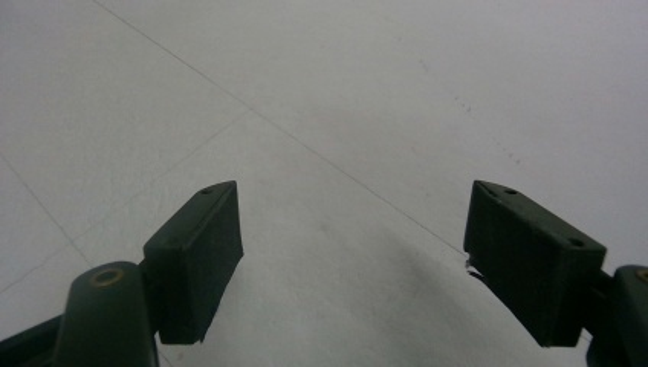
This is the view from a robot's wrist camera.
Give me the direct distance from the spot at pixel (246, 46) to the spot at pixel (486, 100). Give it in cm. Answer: 13.7
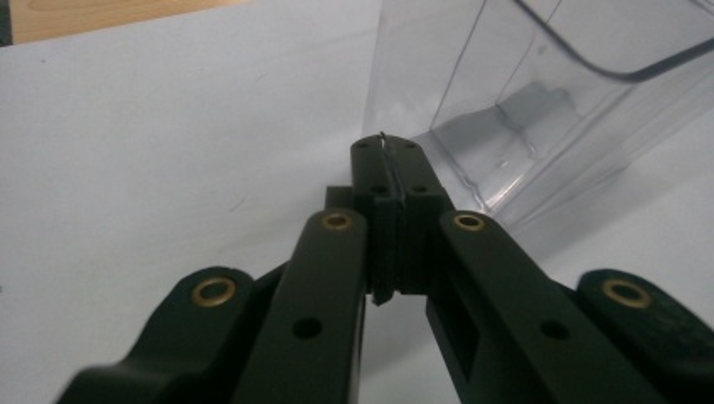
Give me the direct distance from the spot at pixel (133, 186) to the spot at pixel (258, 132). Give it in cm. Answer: 5.6
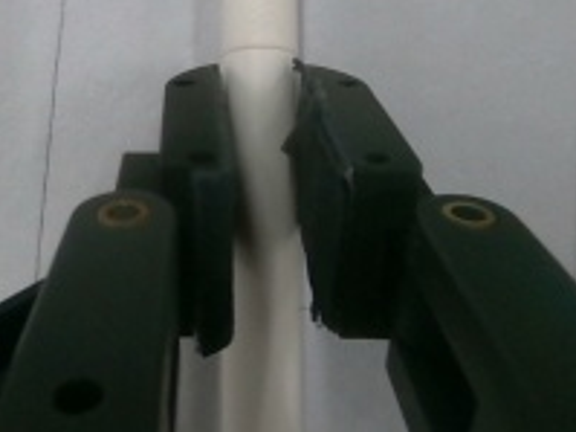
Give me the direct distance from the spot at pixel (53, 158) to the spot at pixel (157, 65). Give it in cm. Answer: 2.4
